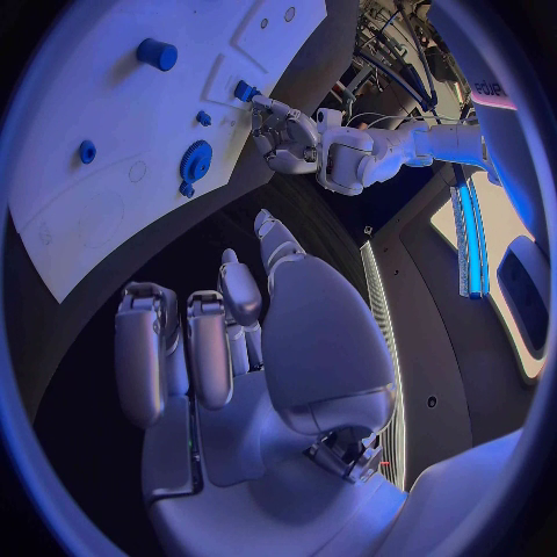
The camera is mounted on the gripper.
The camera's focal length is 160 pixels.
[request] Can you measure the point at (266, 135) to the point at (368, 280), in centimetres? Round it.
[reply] 265cm
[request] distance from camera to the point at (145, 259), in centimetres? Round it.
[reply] 25cm
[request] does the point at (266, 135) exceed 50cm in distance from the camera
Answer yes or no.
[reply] no
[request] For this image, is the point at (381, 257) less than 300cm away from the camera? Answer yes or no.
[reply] yes
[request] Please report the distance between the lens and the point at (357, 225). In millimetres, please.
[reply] 2615mm
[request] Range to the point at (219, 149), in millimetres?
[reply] 251mm
